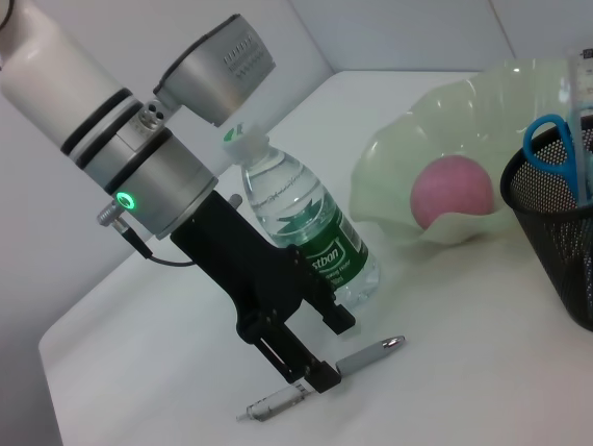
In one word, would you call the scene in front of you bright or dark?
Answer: Bright
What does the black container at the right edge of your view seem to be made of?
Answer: Black metal mesh
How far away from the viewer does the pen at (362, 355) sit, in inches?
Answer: 18.5
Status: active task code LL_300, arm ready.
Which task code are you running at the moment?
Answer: LL_300
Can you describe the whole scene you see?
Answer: A silver and black robot arm with a gripper reaches over a white table, with a silver pen lying near its fingers. Behind it stand a water bottle with a green label and a pale green wavy-edged bowl holding a pink round object. At the right is a black holder containing blue-handled scissors.
